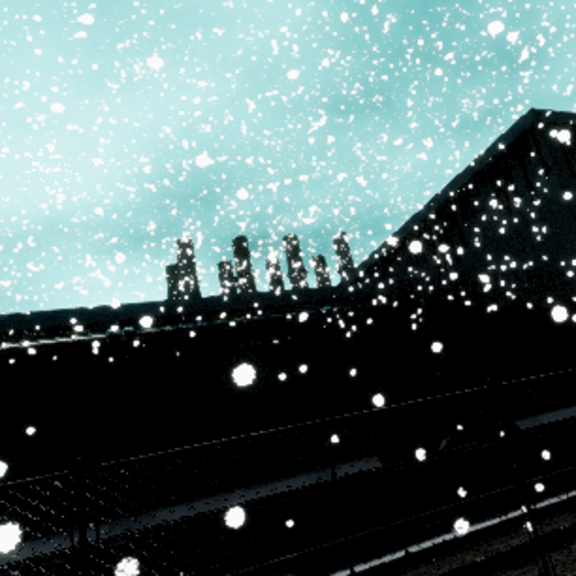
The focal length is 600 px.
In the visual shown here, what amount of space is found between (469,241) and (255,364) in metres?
26.0

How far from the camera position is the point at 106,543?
9850 mm

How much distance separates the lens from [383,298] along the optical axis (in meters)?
31.4

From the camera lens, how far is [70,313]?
2784cm

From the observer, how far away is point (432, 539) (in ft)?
36.9

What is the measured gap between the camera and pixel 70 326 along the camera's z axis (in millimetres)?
27911

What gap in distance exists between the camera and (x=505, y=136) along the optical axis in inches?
1149

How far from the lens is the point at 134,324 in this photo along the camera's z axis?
95.8 ft

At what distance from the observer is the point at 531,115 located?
27.3 m

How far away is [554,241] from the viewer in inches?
1110

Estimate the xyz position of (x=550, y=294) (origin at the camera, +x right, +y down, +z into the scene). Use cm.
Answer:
(1331, 27, 2882)

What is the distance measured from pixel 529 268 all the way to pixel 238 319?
15069 mm

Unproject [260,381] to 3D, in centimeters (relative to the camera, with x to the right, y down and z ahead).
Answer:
(-40, 164, 1152)

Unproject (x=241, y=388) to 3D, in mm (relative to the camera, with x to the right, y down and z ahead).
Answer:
(-724, 1739, 11382)
